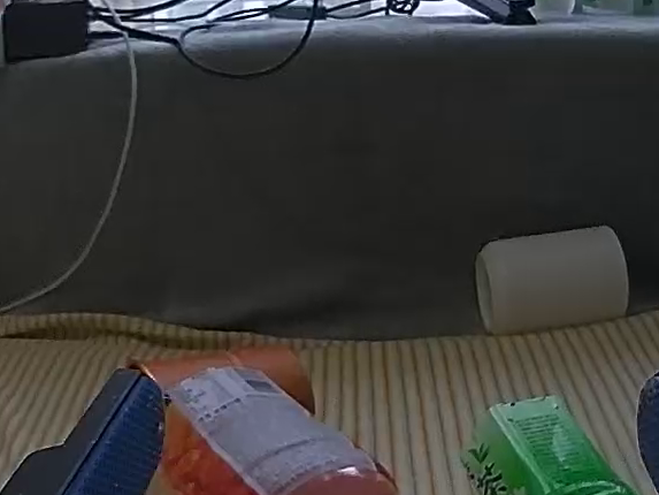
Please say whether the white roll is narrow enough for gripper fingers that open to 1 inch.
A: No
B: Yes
A
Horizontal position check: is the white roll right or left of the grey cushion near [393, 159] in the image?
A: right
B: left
A
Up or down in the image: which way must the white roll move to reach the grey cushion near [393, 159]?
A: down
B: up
B
